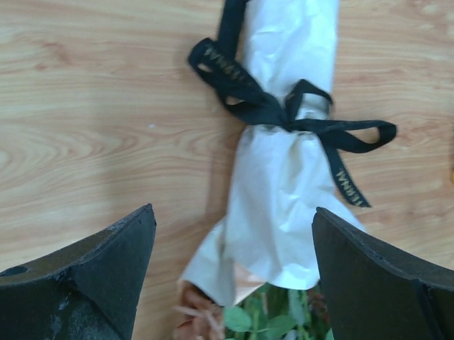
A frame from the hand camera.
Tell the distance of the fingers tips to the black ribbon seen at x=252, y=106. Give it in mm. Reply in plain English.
The gap between the jaw tips and the black ribbon seen at x=252, y=106 is about 160 mm.
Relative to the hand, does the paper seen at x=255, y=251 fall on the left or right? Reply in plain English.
The lateral correction needed for the paper seen at x=255, y=251 is to the right.
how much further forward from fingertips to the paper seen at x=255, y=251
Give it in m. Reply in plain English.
Only counting the approach direction, the paper seen at x=255, y=251 is forward of the fingertip plane by 0.035 m.
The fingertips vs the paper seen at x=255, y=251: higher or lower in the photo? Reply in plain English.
The fingertips are higher in the photo.
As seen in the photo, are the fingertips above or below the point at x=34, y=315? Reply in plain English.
In the photo, the fingertips are above the point at x=34, y=315.
